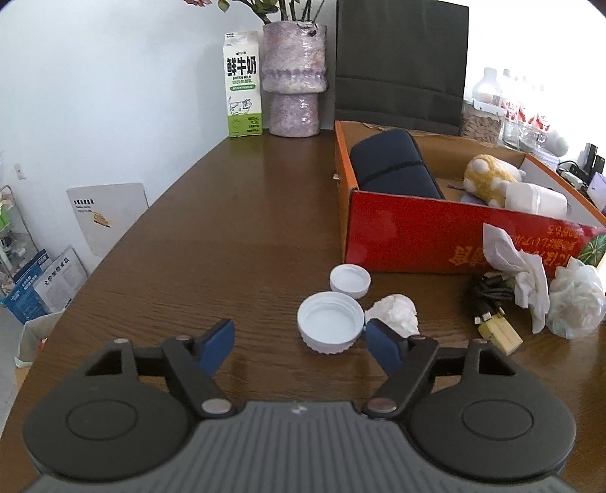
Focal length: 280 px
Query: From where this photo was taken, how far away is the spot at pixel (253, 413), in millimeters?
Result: 56 mm.
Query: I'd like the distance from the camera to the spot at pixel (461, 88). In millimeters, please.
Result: 413 mm.
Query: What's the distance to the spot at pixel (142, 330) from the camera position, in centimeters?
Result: 18.0 cm.
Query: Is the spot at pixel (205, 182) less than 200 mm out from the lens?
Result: No.
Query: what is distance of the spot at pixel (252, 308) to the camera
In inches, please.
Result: 7.9 in.
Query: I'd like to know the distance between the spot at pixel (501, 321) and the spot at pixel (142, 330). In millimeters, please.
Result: 264 mm.
